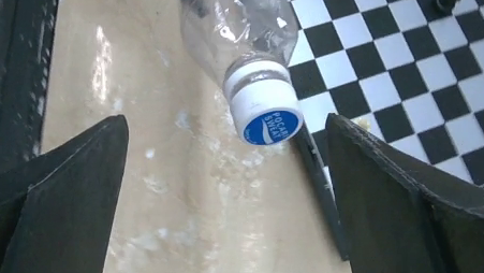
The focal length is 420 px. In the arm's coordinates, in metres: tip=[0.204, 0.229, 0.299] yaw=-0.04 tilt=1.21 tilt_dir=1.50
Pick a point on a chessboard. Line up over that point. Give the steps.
Chessboard: at (458, 89)
Going straight down, the gripper lands at: (201, 185)
Offset right in the picture ≈ 0.275 m
Offset up in the picture ≈ 0.100 m
Picture right, in the arm's axes = (cos(yaw), sin(yaw)) = (cos(-0.04), sin(-0.04)) = (0.999, -0.040)
Picture up, in the arm's axes = (-sin(yaw), cos(yaw)) = (0.040, 0.999)
Move = offset right * picture right + offset up * picture up = 0.275 * (0.999, -0.040) + 0.100 * (0.040, 0.999) = (0.279, 0.089) m
New position = tip + move = (0.204, 0.229) + (0.279, 0.089) = (0.483, 0.318) m
Length of the move = sqrt(0.279^2 + 0.089^2) = 0.293 m
Lined up already (within 0.02 m)? 0.293 >= 0.02, so no
